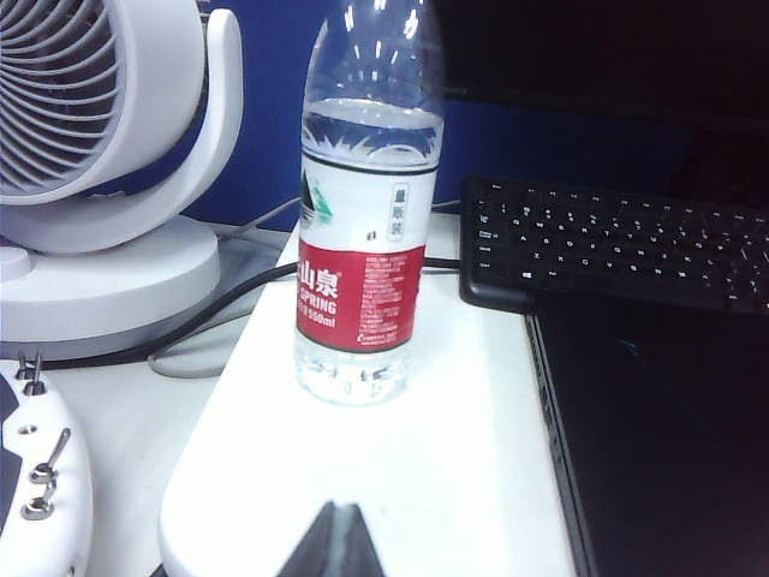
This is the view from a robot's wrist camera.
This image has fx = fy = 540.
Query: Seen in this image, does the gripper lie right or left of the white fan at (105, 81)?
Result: Right.
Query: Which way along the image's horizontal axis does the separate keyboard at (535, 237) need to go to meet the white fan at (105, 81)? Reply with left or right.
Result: Left.
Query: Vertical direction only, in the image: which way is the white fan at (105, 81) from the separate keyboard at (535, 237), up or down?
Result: Up.
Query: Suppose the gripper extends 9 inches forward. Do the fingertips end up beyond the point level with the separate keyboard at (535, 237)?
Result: No.
